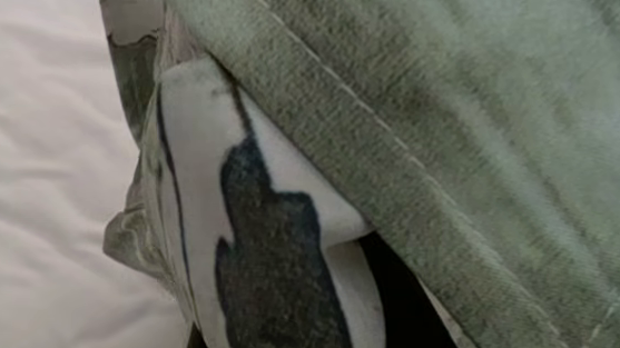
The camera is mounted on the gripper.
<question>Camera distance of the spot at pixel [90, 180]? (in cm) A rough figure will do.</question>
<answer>48 cm</answer>
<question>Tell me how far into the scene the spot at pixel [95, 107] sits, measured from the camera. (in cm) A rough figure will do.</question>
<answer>52 cm</answer>
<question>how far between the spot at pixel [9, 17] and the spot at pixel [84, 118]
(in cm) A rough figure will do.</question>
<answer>12 cm</answer>
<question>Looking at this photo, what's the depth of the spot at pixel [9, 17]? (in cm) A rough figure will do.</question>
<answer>56 cm</answer>
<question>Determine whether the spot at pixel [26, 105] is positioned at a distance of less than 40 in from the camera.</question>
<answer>Yes</answer>
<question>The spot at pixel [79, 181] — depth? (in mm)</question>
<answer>474 mm</answer>
